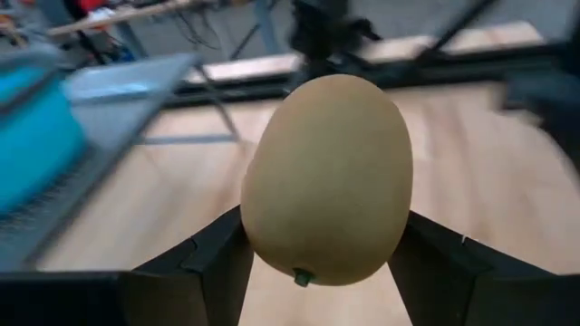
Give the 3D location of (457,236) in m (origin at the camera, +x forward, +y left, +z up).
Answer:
(0.075, -0.042, -0.018)

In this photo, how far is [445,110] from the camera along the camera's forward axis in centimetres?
42.4

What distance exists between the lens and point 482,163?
346 mm

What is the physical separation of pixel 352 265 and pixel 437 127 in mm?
386

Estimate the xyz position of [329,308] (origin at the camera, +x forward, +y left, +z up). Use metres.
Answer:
(0.275, -0.035, -0.134)

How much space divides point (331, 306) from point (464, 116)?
1.033 ft

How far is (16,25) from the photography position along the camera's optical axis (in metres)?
2.207

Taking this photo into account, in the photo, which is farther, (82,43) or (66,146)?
(82,43)

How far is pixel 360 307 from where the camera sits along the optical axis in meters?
0.269

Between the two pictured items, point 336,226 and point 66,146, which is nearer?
point 336,226

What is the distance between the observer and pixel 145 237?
0.396 m

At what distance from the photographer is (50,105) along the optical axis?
9.32 inches

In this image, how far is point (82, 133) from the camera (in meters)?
0.281

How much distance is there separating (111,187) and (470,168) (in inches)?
21.24

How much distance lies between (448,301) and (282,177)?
0.048m

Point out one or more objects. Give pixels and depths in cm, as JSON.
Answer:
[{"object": "olive-green oval fruit", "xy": [328, 179], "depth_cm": 7.4}]

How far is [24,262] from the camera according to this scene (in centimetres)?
21.1

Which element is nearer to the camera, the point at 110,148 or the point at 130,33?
the point at 110,148
